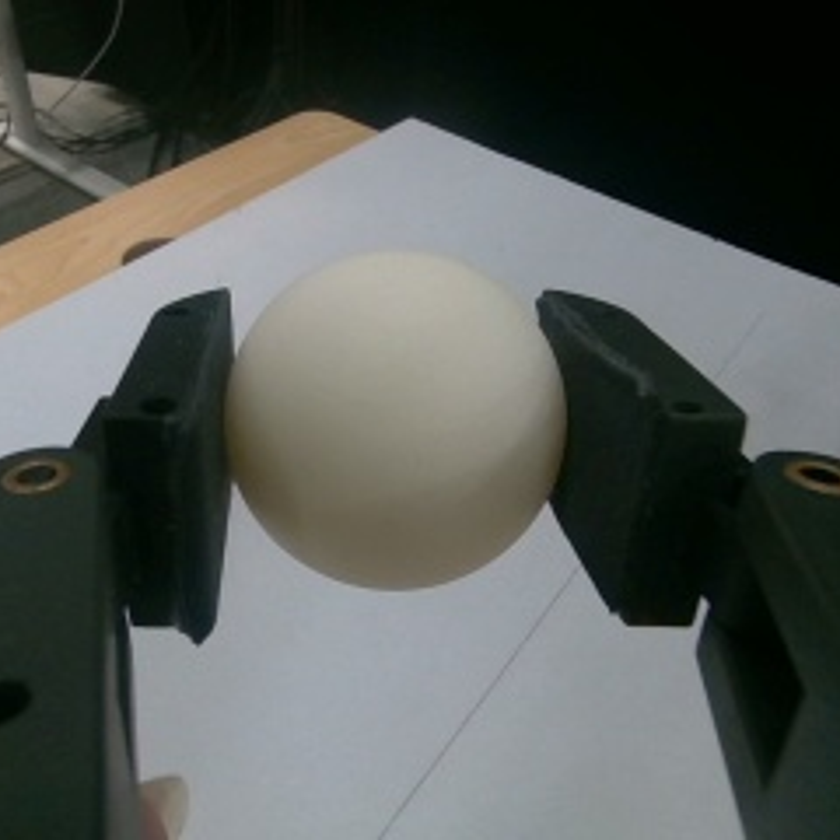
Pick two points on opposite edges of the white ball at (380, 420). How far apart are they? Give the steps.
Physical span ≈ 4.5 cm
Edge pixels: (229, 420), (565, 420)
Span in the image = 565 − 229 = 336 px
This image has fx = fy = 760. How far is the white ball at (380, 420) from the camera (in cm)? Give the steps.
Distance = focal length × physical span / span in the image = 760 × 4.5 / 336 = 10.2 cm
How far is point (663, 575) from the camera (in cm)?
8.8
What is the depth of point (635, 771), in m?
0.25
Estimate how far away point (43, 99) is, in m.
2.14
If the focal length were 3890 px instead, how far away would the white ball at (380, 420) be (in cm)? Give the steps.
Distance = focal length × physical span / span in the image = 3890 × 4.5 / 336 = 52.1 cm
